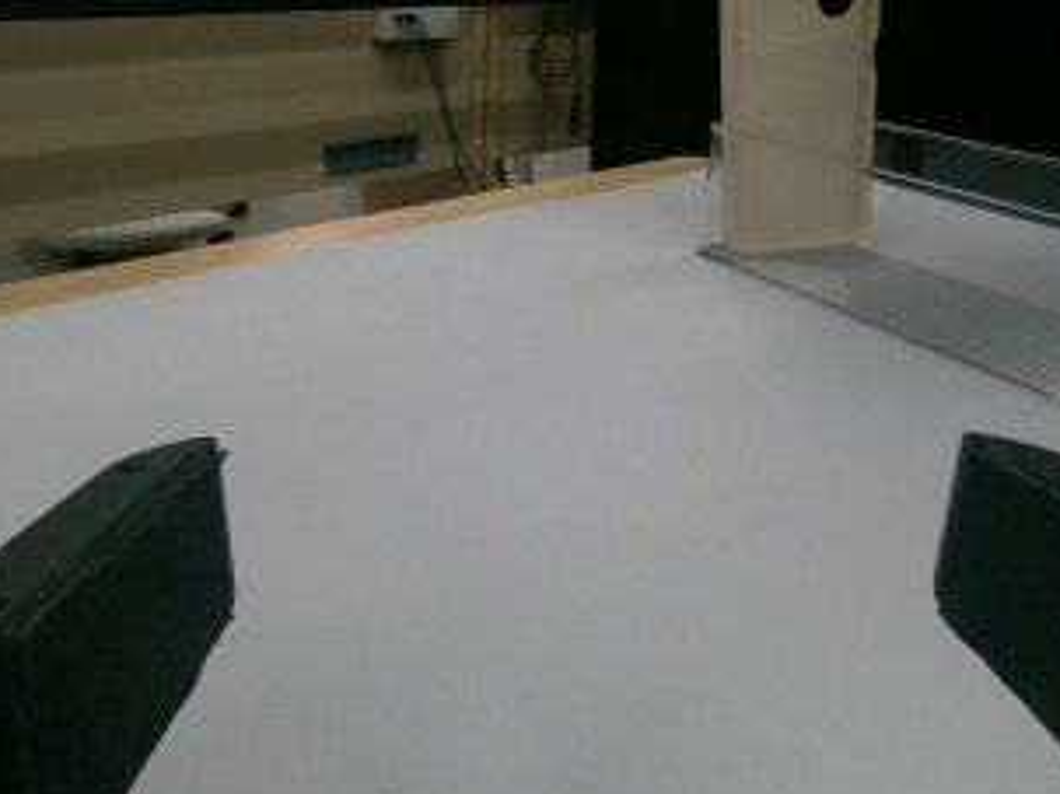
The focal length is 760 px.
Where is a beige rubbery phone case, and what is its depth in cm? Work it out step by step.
Pixel: (795, 50)
Endpoints: (722, 123), (873, 127)
Size in the image = √((873 - 722)² + (127 - 123)²) = 151 px
Real size ≈ 8.5 cm
Distance from the camera = focal length × real size / size in the image = 760 × 8.5 / 151 = 42.8 cm
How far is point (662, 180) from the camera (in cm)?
59.3
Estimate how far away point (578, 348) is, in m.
0.347
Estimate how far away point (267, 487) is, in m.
0.253
